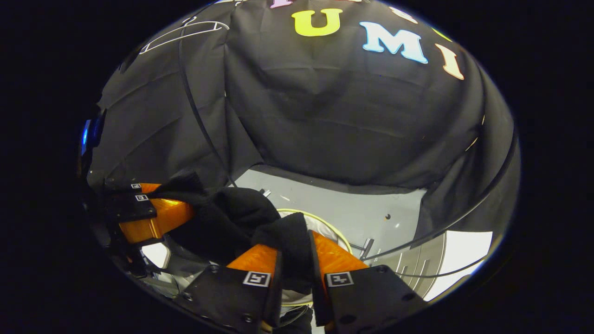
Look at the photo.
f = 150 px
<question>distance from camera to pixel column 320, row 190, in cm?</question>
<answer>105.8 centimeters</answer>
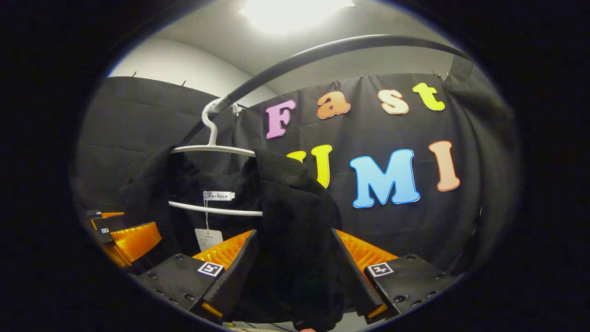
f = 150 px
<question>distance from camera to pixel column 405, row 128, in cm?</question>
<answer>59.7 centimeters</answer>
